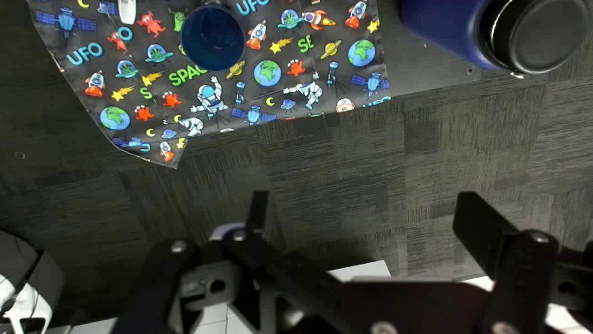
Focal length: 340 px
### does the camera sit more than 9 feet from the point at (29, 264)
Yes or no?
No

### How much farther away does the point at (439, 94) sit than the point at (252, 66)? In feet, please.
Around 3.0 feet, I think.

### What's the length of the vector from the point at (29, 264) to the point at (582, 25)? In feet, please.
About 6.6 feet.

### How far into the scene is the point at (85, 285), counting from the camera? In feet, please.
Roughly 5.9 feet.

### Would you say the point at (582, 25) or the point at (475, 270) is farther from the camera?
The point at (475, 270).

### Estimate how far the point at (85, 285) lies from the point at (439, 94) in the physical scene. In feet, please.
The distance is about 6.4 feet.

### Would you say the point at (69, 256) lies more than 10 feet from where the camera is? Yes or no?
No

